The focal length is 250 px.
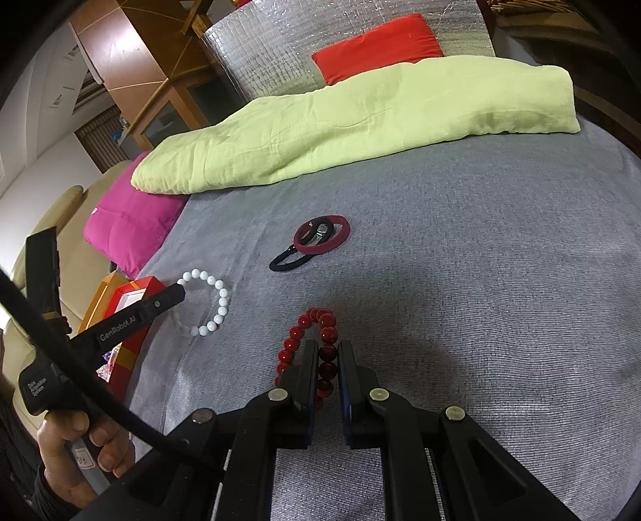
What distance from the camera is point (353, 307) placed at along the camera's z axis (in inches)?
6.44

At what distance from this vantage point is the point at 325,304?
175 mm

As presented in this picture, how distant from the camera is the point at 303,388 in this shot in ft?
0.254

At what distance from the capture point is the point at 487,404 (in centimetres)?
9.1

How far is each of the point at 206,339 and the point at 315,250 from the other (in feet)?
0.439

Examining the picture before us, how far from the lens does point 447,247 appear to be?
15.9 cm

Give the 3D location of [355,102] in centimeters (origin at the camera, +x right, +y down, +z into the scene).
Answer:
(4.4, -26.2, 28.8)

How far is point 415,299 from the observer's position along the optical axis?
147 mm

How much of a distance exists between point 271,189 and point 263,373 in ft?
0.990

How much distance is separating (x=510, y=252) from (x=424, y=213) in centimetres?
8.1

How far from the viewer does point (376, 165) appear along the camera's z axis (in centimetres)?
27.6

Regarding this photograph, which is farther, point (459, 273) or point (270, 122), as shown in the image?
point (270, 122)

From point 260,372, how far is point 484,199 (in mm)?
227

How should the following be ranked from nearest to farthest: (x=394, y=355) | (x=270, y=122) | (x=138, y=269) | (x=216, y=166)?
(x=394, y=355) → (x=270, y=122) → (x=216, y=166) → (x=138, y=269)

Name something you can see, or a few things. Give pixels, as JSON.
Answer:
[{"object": "red bead bracelet", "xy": [311, 336]}]

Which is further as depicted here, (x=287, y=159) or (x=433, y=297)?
(x=287, y=159)

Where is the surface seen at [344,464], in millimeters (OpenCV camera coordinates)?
(10, 95, 102)

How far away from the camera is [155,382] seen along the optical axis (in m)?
0.208
